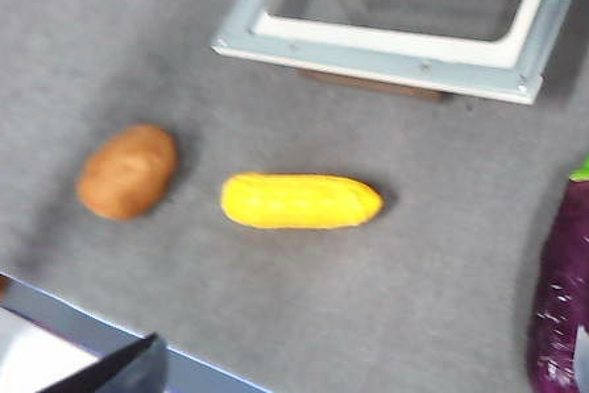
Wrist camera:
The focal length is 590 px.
The eggplant at column 567, row 282 — how far ahead of the fingertips along the approach axis? Answer: Roughly 20.5 cm ahead of the tips.
What lateral offset do the fingertips have to make up to be aligned with the eggplant at column 567, row 282? Answer: Estimate: 11.3 cm right.
